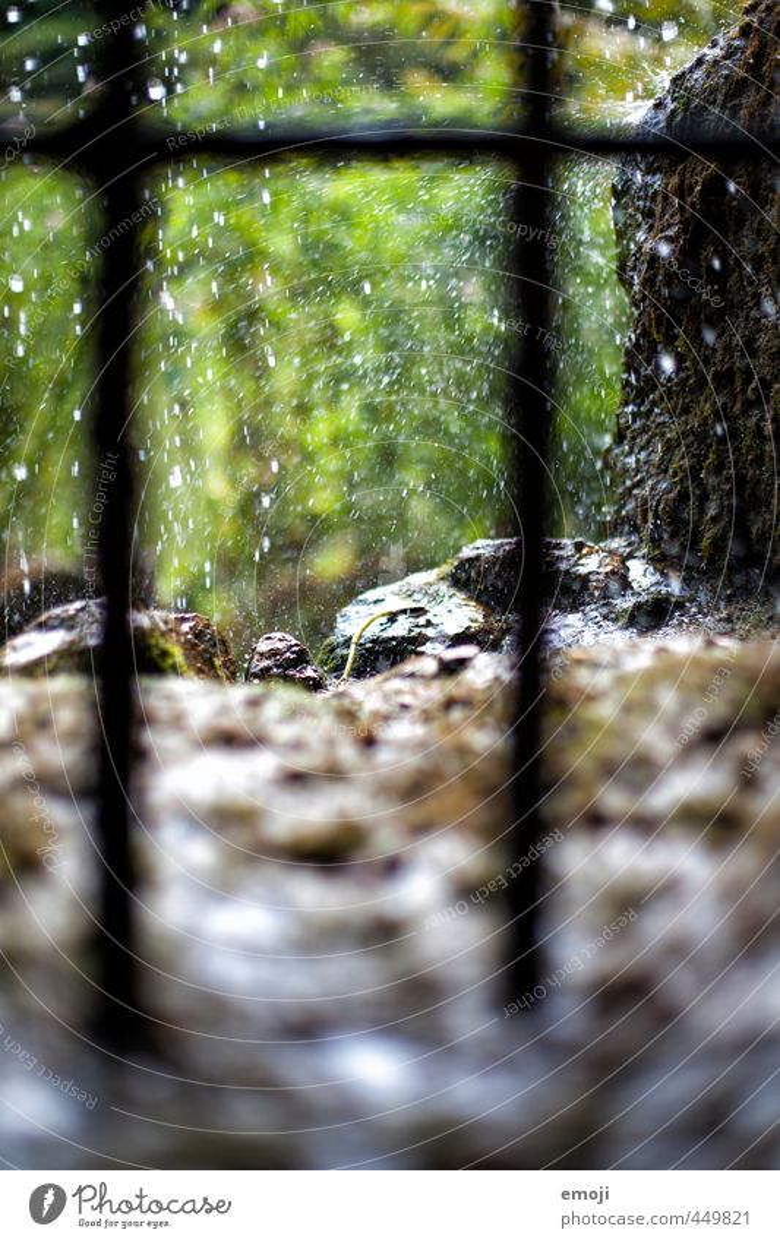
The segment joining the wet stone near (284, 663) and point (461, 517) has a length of 24.5 centimeters.
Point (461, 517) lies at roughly 94.5 centimeters from the camera.
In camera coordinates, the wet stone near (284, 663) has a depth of 79.9 centimeters.
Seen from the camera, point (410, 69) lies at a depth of 74.1 centimeters.
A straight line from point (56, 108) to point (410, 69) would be 25.0 centimeters long.
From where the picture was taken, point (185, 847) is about 65.3 centimeters away.
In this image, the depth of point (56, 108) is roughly 69.1 centimeters.
